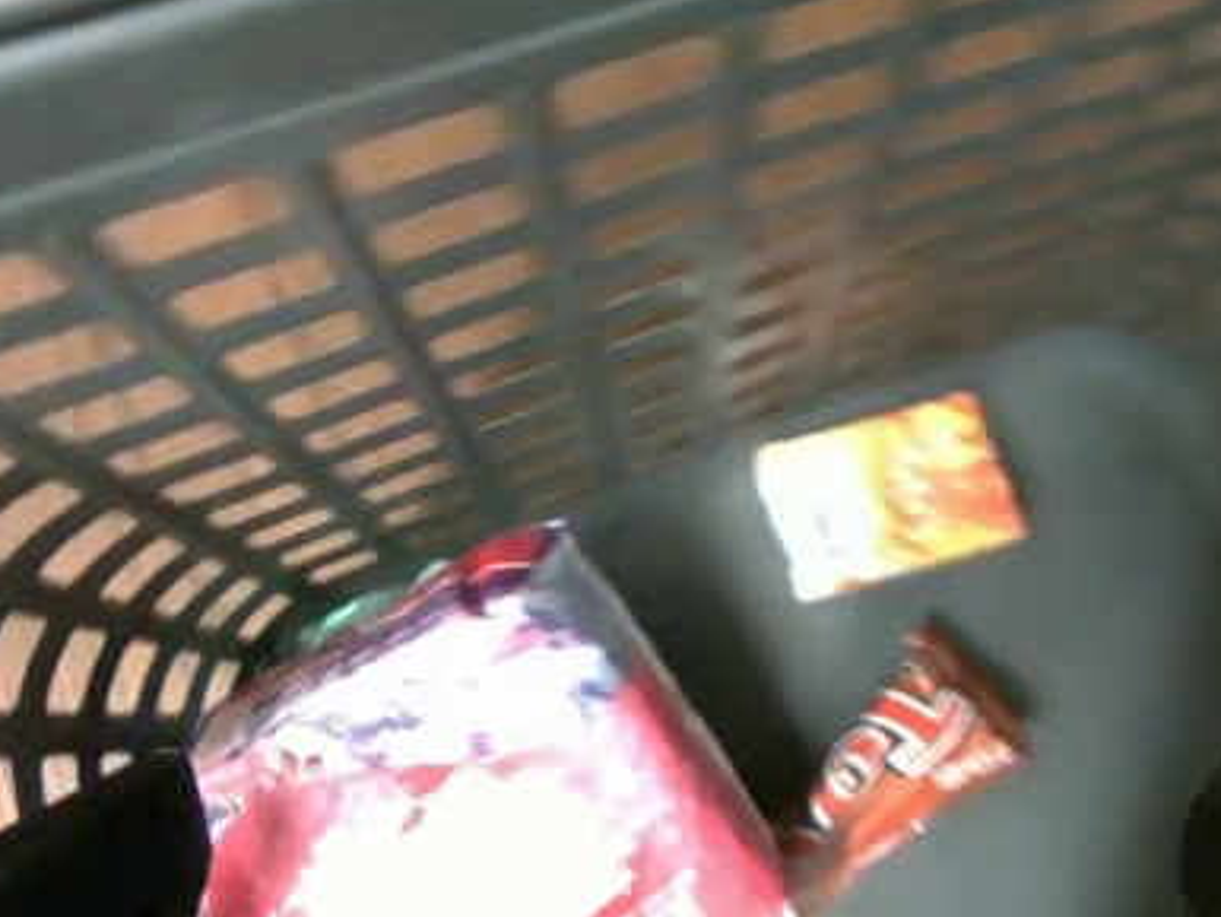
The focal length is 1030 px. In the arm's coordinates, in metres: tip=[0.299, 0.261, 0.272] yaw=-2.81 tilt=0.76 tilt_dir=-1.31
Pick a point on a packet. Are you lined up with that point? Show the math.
Packet: pixel (930, 740)
Where the gripper would land if lowered straight down: (641, 787)
Offset right in the picture: about 0.089 m
Offset up in the picture: about 0.013 m
Picture right, in the arm's axes = (cos(yaw), sin(yaw)) = (cos(-2.81), sin(-2.81)) = (-0.946, -0.326)
Picture up, in the arm's axes = (-sin(yaw), cos(yaw)) = (0.326, -0.946)
Move = offset right * picture right + offset up * picture up = 0.089 * (-0.946, -0.326) + 0.013 * (0.326, -0.946) = (-0.080, -0.041) m
New position = tip + move = (0.299, 0.261) + (-0.080, -0.041) = (0.219, 0.220) m
Length of the move = sqrt((-0.080)^2 + (-0.041)^2) = 0.090 m
Lined up (within 0.02 m)? 0.090 >= 0.02, so no
